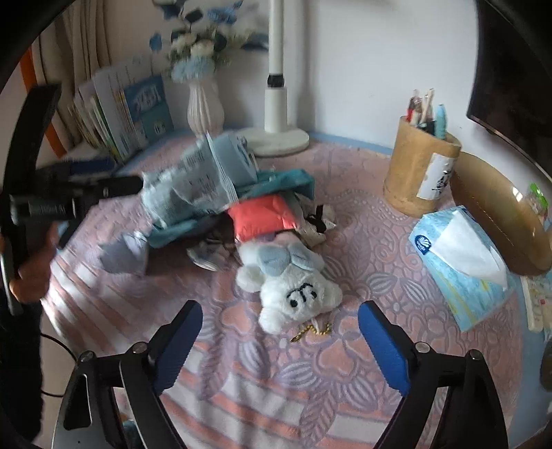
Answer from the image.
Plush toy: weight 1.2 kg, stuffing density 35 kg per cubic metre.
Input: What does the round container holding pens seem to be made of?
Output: Wood or cardboard
Input: Which is closest to the camera between the plush toy @ column 289, row 280 and the surface at column 429, row 168?
Output: The plush toy @ column 289, row 280
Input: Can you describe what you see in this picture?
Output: A plush toy lies on a patterned tablecloth beside a pile of packets and cloth, with a pen holder, a tissue pack and a bowl to the right, a vase of flowers behind, and black gripper fingers at the edges.
Input: distance camera the packet @ column 203, row 180
A rough figure will do.
Output: Around 21cm
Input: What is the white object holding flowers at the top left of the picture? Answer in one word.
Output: Vase
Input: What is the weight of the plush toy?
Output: The plush toy weighs 1.2 kg.
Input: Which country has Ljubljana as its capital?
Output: Ljubljana is the capital of Slovenia.
